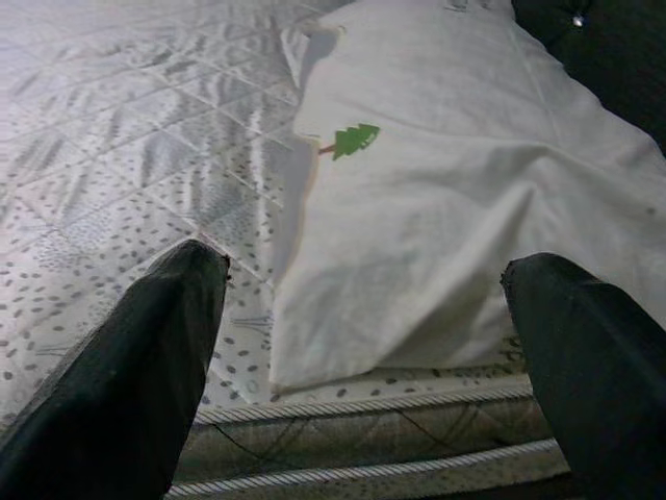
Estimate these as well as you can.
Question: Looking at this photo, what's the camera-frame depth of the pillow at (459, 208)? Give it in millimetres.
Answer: 308 millimetres

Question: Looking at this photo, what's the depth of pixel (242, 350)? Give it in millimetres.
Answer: 364 millimetres

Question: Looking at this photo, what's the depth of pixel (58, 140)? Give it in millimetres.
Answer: 559 millimetres

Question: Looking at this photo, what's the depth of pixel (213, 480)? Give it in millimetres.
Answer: 343 millimetres

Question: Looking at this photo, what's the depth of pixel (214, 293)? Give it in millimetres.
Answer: 93 millimetres

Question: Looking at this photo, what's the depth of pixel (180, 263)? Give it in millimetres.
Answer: 83 millimetres

